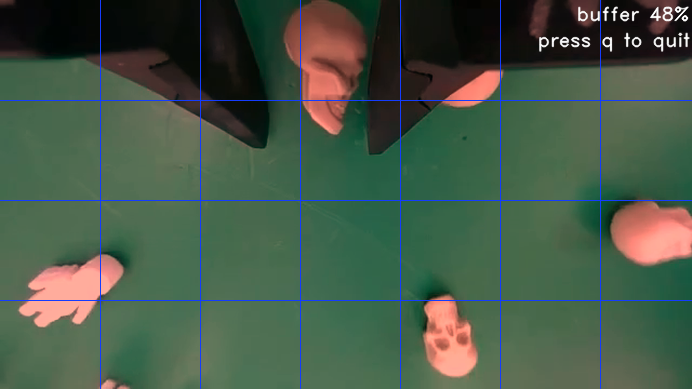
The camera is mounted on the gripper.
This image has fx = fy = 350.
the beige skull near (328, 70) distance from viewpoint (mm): 89
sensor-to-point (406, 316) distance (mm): 129
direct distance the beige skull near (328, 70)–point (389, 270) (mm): 70
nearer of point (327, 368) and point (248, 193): point (248, 193)
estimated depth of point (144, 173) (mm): 108
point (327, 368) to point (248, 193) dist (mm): 76
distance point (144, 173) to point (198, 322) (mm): 57
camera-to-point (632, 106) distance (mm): 107
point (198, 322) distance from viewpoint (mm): 126
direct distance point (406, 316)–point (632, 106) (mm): 100
